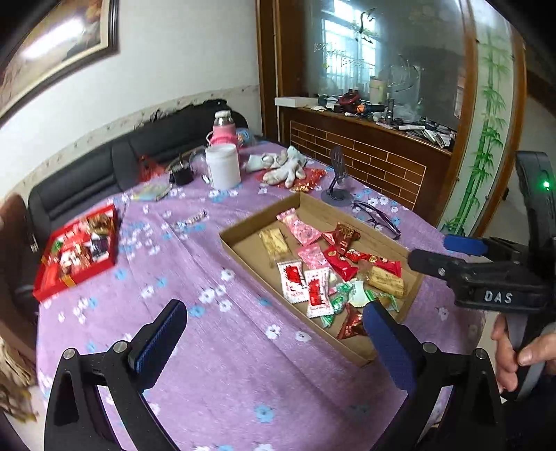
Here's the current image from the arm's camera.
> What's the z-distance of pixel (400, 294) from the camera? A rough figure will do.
Around 28 centimetres.
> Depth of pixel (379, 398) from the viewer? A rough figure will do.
Around 18 centimetres.
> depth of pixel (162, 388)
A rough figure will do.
Close to 20 centimetres.
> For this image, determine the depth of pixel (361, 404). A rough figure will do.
Estimated at 18 centimetres.
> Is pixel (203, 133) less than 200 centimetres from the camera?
yes
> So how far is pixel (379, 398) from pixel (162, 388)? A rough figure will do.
It's about 27 centimetres.
